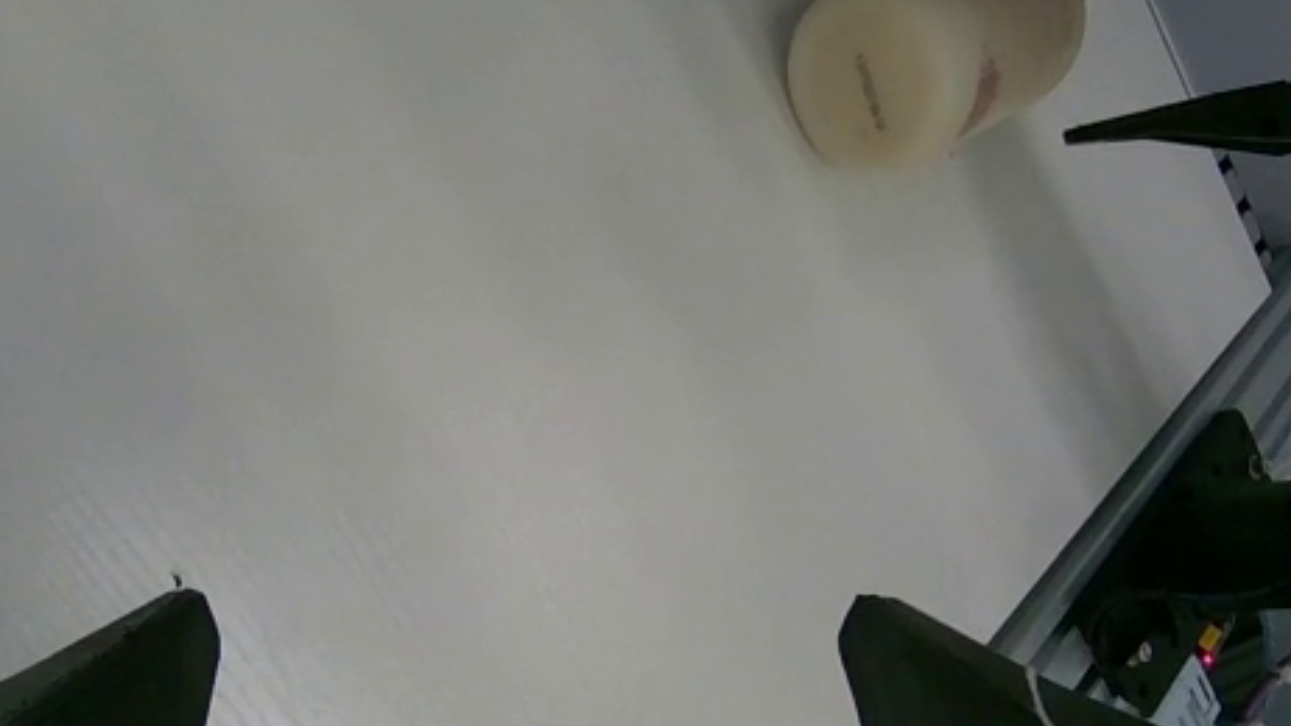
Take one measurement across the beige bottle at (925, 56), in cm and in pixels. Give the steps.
True size ≈ 13.1 cm
Edges: (791, 99), (1084, 7)
Apparent size = √((1084 - 791)² + (99 - 7)²) = 307 px
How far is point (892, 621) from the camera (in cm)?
13.2
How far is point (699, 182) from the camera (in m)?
0.422
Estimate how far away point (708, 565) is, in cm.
39.7
